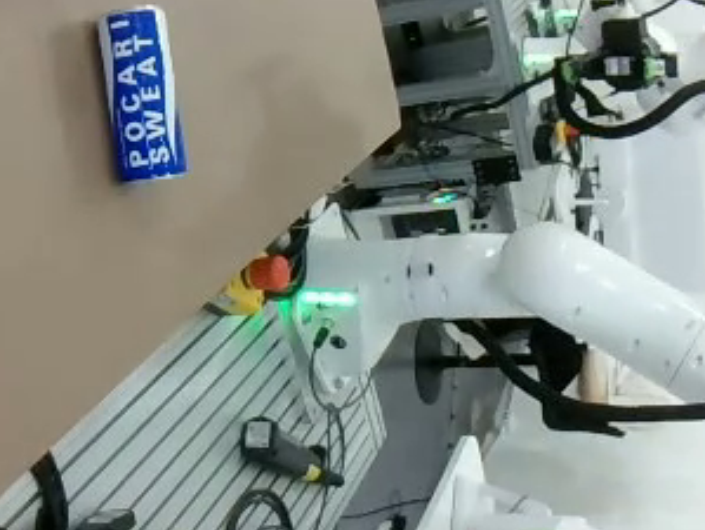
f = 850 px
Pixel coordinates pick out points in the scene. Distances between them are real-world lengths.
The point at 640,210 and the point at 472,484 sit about 1769 mm from each other.
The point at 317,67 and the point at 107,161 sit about 415 mm from each other.
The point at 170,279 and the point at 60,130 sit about 173 mm from each other.
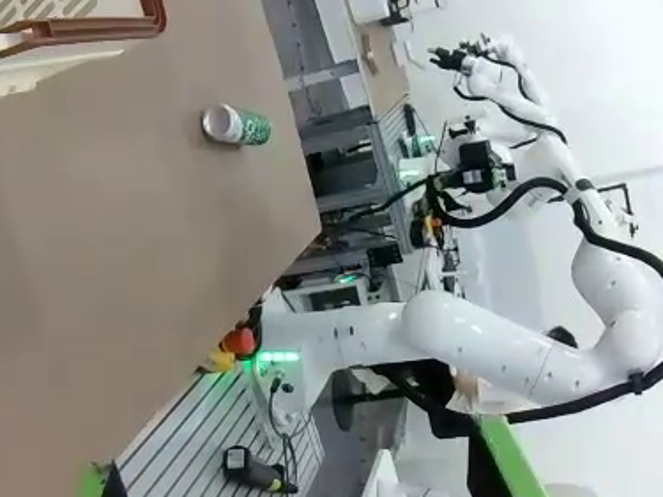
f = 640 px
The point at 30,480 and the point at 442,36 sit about 4670 mm from each other.
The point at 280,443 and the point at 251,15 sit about 828 mm from each other.
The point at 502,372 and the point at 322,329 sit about 335 mm from each other.
